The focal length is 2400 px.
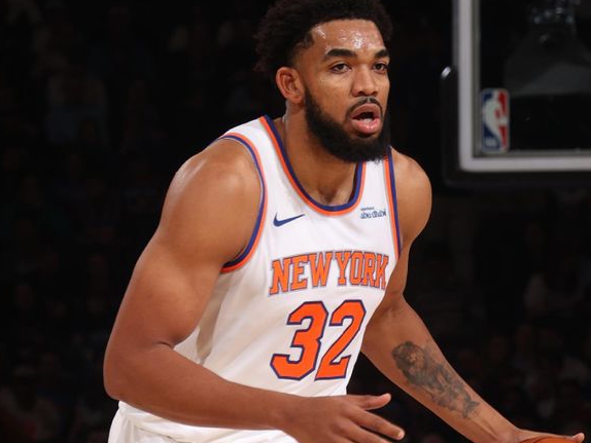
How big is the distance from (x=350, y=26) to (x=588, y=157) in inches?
161

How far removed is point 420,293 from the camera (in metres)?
13.8

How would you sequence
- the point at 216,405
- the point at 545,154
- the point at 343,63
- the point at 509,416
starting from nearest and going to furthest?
the point at 216,405
the point at 343,63
the point at 545,154
the point at 509,416

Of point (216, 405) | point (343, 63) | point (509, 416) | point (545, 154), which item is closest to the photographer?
point (216, 405)

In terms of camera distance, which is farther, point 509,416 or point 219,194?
point 509,416

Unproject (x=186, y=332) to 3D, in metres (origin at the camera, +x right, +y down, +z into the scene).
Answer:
(-0.24, 0.24, 5.26)

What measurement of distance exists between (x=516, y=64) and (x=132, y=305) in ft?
17.9

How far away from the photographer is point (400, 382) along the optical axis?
6.41 meters

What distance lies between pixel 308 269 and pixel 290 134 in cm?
43

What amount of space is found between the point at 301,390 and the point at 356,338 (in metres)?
0.25

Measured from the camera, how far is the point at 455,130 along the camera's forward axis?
31.7 feet

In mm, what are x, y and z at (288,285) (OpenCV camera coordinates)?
(-16, 150, 5633)

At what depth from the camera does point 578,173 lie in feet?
31.9

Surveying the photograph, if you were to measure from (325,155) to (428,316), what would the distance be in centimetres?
791

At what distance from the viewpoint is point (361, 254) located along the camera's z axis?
5.89m

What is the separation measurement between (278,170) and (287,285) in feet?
1.11

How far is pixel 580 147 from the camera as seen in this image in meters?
9.87

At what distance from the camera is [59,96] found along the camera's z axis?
15251 millimetres

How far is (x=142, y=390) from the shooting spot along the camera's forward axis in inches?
200

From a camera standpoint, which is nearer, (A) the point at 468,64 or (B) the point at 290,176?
(B) the point at 290,176

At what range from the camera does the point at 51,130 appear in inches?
596

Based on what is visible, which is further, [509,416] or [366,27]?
[509,416]

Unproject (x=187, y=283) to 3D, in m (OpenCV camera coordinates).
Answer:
(-0.24, 0.14, 5.29)
